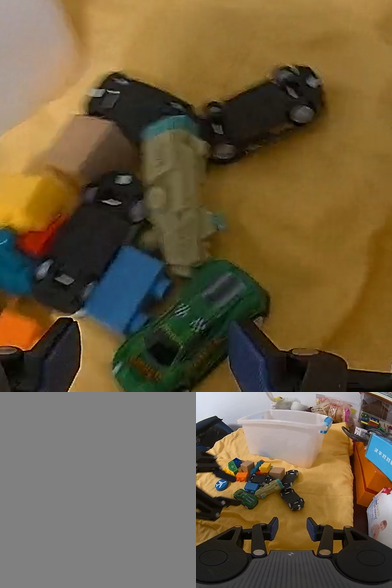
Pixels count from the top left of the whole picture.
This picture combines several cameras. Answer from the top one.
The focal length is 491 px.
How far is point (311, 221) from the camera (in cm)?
18.4
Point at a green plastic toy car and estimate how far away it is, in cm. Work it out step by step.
Location: (190, 332)
Endpoints: (163, 311), (217, 365)
Apparent span = sqrt((217 - 163)**2 + (365 - 311)**2) = 76 px
Actual span ~ 2.7 cm
Depth = focal length * actual span / apparent span = 491 * 2.7 / 76 = 17.4 cm
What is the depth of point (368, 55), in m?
0.214
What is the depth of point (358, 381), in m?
0.087
